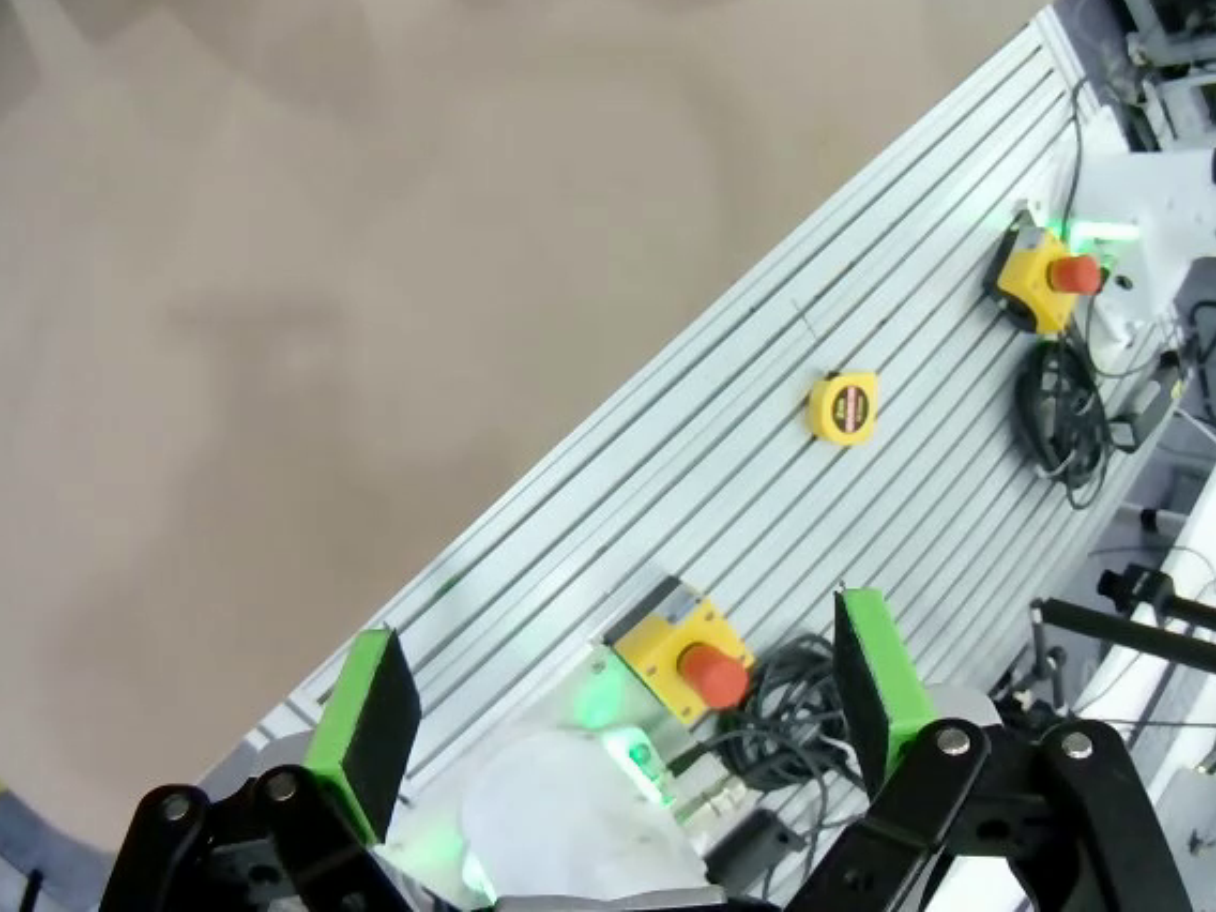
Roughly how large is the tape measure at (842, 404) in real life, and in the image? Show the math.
Actual size: about 5.7 cm
Opposite edges: (842, 373), (842, 444)
Apparent size = 444 - 373 = 71 px
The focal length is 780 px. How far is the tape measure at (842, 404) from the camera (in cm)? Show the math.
Distance = focal length * actual size / apparent size = 780 * 5.7 / 71 = 62.6 cm
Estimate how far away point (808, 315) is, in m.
0.62
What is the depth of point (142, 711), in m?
0.32
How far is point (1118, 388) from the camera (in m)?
0.79
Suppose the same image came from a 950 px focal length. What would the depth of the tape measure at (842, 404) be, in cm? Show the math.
Distance = focal length * actual size / apparent size = 950 * 5.7 / 71 = 76.3 cm
